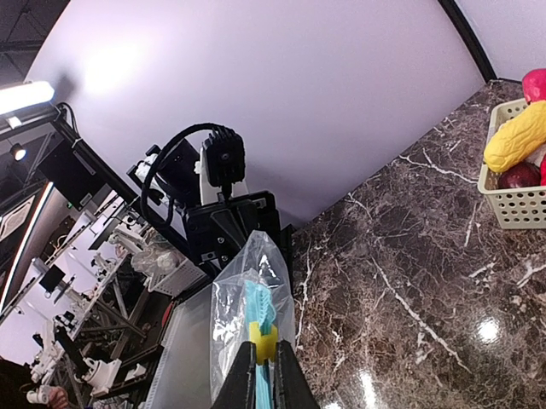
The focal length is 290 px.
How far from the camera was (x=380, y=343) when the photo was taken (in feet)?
1.137

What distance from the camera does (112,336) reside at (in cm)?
302.3

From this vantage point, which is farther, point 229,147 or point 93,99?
point 93,99

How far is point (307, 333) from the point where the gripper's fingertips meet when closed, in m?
0.414

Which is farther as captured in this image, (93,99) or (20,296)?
(20,296)

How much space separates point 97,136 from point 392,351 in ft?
2.781

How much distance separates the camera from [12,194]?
9.585 feet

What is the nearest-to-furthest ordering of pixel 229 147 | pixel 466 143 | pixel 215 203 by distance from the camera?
1. pixel 229 147
2. pixel 215 203
3. pixel 466 143

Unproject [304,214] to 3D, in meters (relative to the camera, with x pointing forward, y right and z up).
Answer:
(0.783, 0.105, -0.025)

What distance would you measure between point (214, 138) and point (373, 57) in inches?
22.16

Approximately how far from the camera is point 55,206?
3.916 m

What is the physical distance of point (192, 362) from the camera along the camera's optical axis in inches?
25.13

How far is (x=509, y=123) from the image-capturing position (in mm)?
266

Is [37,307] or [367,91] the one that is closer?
[367,91]

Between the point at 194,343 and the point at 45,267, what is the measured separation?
3.234 metres

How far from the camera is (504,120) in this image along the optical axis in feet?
1.166

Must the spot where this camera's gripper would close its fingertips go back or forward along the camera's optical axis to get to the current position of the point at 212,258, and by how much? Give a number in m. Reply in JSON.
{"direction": "forward", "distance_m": 0.217}

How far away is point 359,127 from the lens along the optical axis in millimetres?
684

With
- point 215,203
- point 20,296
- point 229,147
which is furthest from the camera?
point 20,296

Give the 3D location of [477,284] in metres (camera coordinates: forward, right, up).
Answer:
(0.297, 0.271, -0.101)

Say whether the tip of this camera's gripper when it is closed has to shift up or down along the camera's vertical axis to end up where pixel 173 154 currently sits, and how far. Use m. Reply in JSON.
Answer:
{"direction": "up", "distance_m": 0.111}

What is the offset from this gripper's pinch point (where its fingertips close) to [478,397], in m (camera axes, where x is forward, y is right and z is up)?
(0.105, 0.218, -0.145)

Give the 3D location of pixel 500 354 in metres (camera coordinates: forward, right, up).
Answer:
(0.212, 0.251, -0.160)

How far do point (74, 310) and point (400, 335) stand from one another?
3.585m

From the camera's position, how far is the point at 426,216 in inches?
17.97

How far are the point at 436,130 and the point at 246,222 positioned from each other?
58.3cm

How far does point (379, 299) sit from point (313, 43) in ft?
1.850
